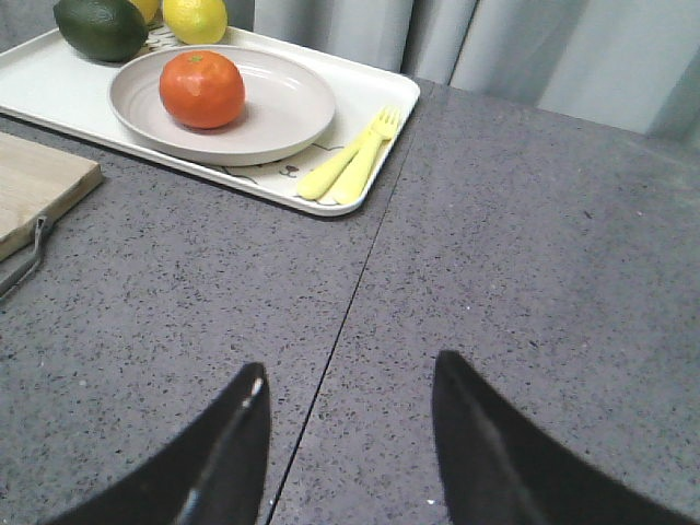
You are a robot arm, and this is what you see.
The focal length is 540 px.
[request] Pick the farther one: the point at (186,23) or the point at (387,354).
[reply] The point at (186,23) is the farther one.
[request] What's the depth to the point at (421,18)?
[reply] Close to 61.6cm.
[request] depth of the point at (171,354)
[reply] I'd say 30.7cm.
